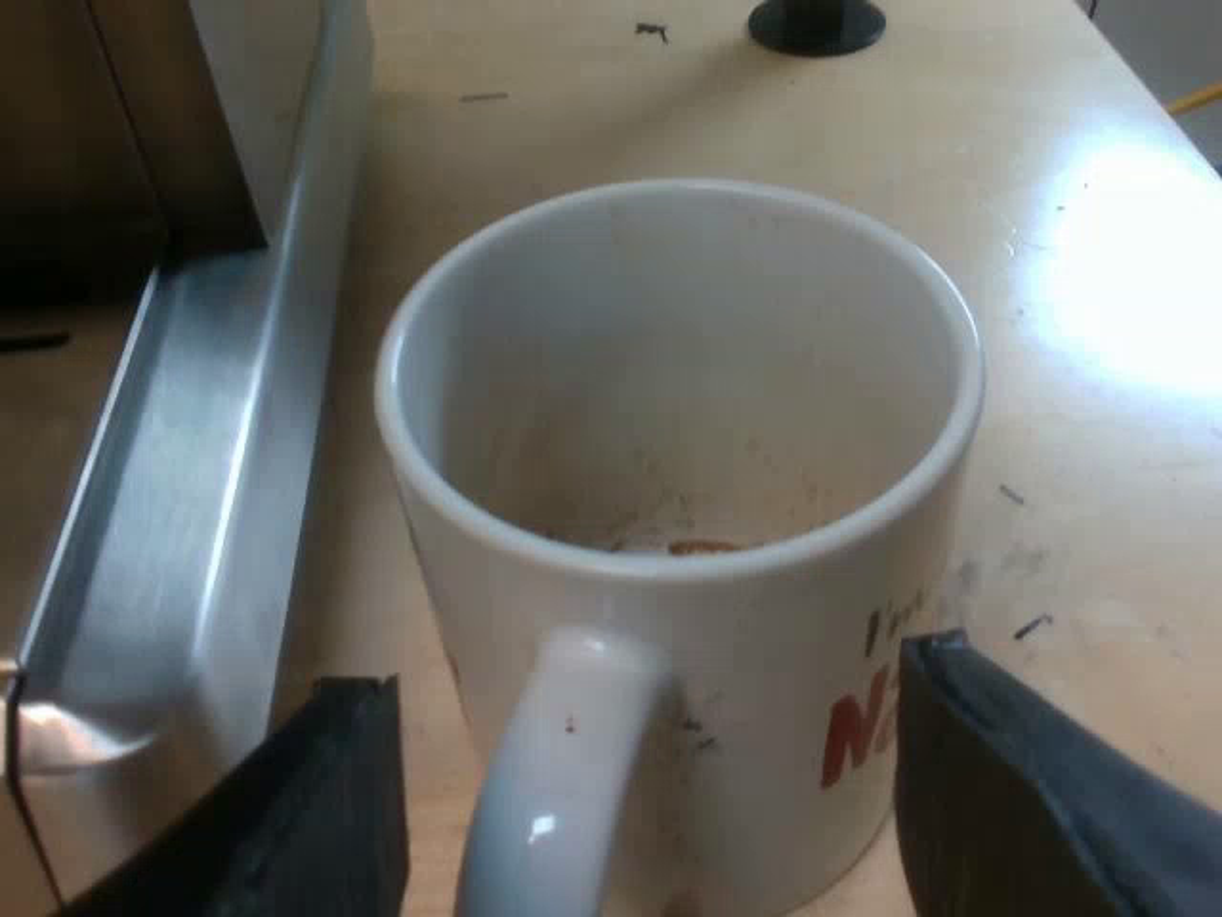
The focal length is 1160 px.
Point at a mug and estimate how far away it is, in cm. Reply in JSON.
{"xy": [688, 480], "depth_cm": 23.1}
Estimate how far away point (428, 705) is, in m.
0.24
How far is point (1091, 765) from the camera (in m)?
0.10
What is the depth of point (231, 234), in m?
0.25
